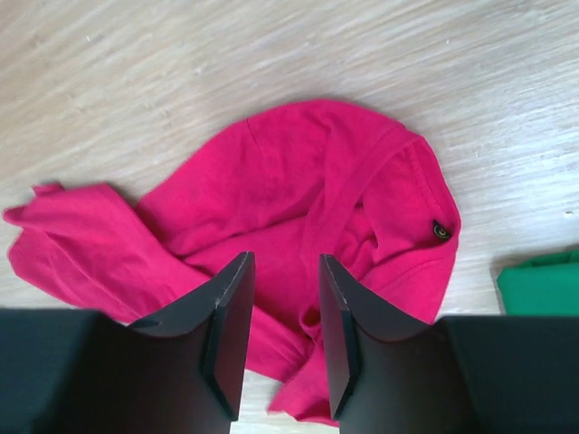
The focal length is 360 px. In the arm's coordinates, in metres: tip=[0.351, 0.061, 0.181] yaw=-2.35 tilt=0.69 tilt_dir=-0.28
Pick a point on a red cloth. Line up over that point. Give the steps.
Red cloth: pixel (306, 180)
Going straight down, the gripper lands at: (355, 191)
Gap right in the picture ≈ -0.045 m
Gap up in the picture ≈ 0.005 m
Picture right, in the arm's axes = (cos(yaw), sin(yaw)) = (cos(-2.35), sin(-2.35)) = (-0.703, -0.711)
Picture up, in the arm's axes = (-sin(yaw), cos(yaw)) = (0.711, -0.703)
Move = gap right * picture right + gap up * picture up = -0.045 * (-0.703, -0.711) + 0.005 * (0.711, -0.703) = (0.035, 0.028) m
Target = tip + move = (0.351, 0.061) + (0.035, 0.028) = (0.386, 0.089) m
Length of the move = sqrt(0.035^2 + 0.028^2) = 0.045 m
Lined up before the move (within 0.02 m)? 0.045 >= 0.02, so no
